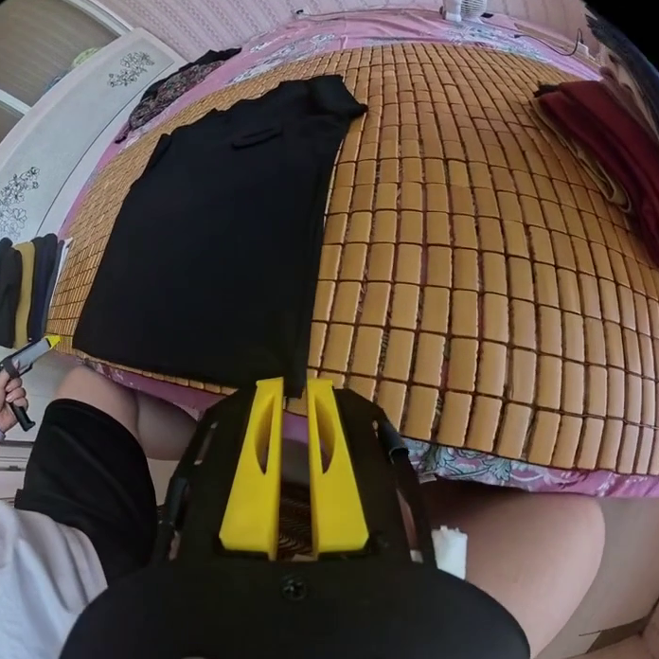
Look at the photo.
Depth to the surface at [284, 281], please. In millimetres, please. 299 mm
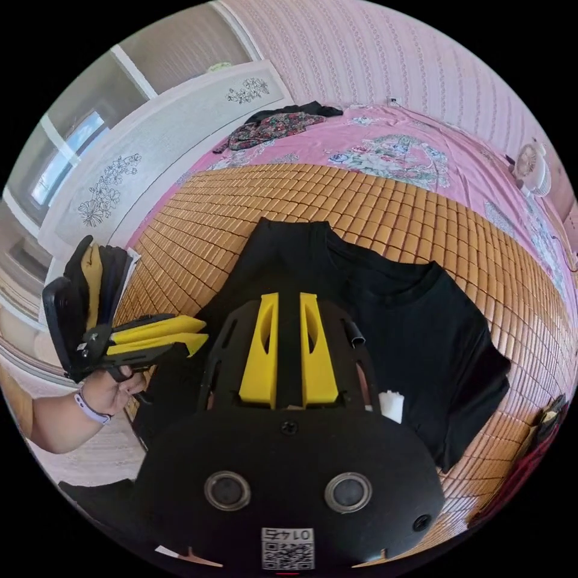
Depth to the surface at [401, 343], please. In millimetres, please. 222 mm
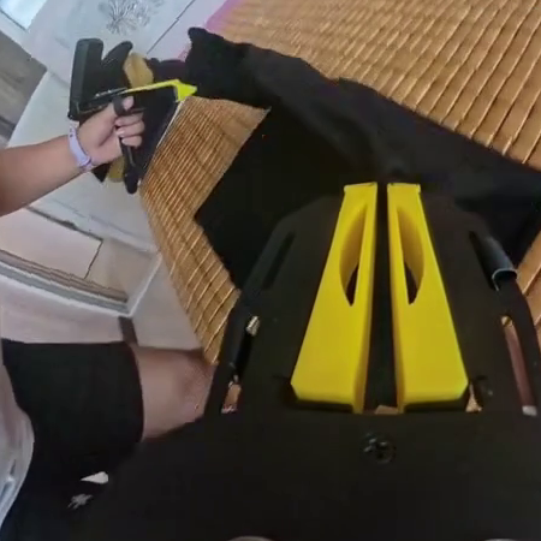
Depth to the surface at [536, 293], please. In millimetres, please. 272 mm
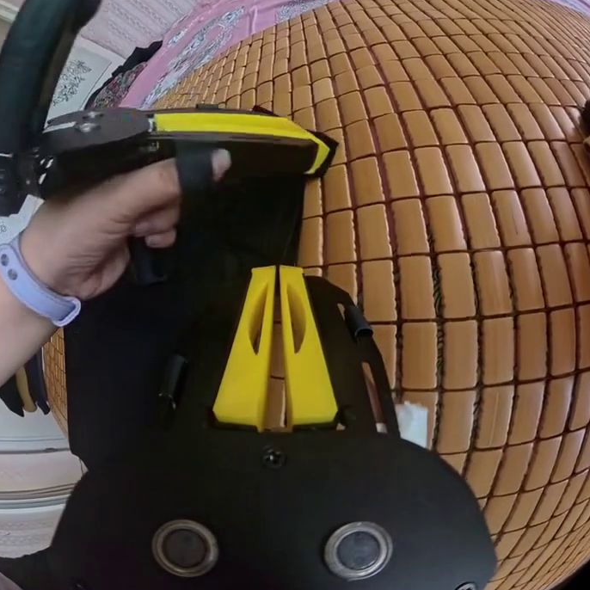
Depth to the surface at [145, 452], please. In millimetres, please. 45 mm
